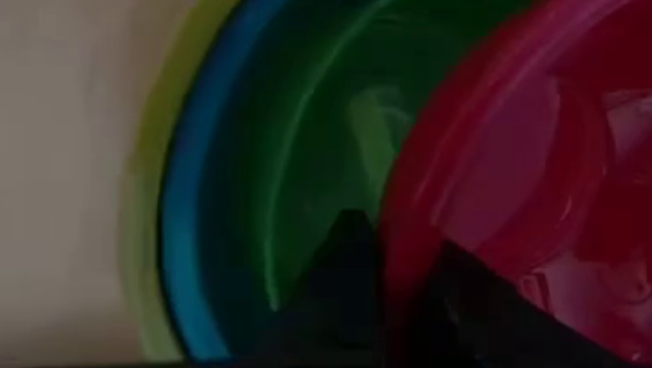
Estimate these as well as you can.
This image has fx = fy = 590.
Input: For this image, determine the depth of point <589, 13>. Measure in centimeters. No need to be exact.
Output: 9 centimeters, roughly.
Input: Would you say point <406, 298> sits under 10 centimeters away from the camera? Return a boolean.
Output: true
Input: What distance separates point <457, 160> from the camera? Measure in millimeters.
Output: The camera is 84 millimeters from point <457, 160>.
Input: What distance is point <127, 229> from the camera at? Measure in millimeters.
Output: Its depth is about 204 millimeters.
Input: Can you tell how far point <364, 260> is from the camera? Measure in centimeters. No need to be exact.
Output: Maybe 8 centimeters.
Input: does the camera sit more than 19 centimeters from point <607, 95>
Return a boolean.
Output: false
